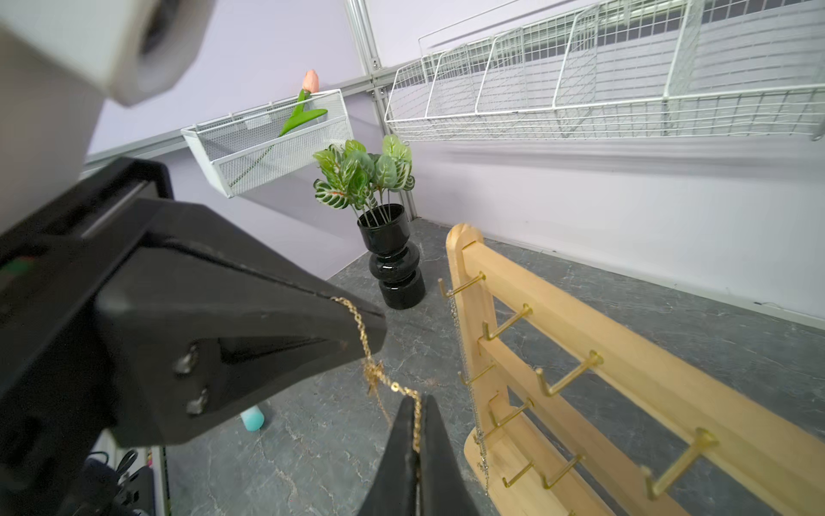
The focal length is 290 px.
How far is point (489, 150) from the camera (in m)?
0.641
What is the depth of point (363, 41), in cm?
69.5
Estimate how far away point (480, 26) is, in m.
0.503
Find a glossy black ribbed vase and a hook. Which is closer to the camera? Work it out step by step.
Glossy black ribbed vase: pixel (393, 260), depth ≈ 53.9 cm
Hook: pixel (594, 360), depth ≈ 12.9 cm
Comparison: 12.9 < 53.9
Closer to the camera: hook
